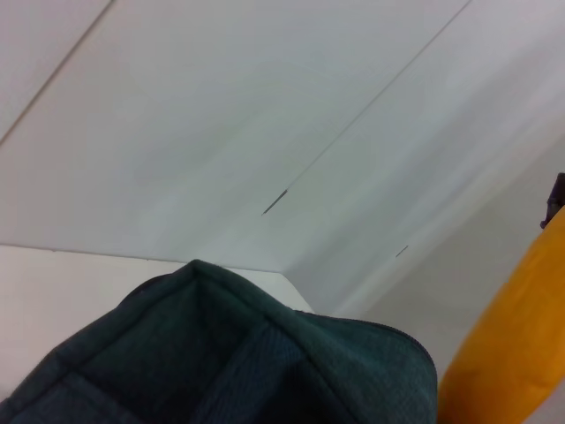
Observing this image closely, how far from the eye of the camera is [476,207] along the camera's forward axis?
157.6 cm

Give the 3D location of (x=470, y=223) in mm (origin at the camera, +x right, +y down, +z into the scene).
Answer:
(590, 29, 1652)

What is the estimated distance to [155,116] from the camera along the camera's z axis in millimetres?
442

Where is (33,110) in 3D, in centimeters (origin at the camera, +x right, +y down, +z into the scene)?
(-16.3, -7.0, 36.6)

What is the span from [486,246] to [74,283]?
4.604 feet

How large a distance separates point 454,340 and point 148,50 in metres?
1.47

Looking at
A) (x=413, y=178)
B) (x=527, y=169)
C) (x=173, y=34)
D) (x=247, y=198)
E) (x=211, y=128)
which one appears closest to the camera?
(x=173, y=34)

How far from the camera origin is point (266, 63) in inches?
18.77

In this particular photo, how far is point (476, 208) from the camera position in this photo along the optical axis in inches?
62.52

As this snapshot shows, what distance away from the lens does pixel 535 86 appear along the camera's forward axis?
3.373 feet

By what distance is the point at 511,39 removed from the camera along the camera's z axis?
0.78m

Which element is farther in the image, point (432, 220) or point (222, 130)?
point (432, 220)

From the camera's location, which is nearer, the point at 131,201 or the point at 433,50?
the point at 131,201

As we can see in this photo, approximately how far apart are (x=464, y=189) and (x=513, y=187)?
39.2 centimetres

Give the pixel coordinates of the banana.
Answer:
(512, 354)

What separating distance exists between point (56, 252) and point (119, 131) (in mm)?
144

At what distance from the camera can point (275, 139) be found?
23.04 inches

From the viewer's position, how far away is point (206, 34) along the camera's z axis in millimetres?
408
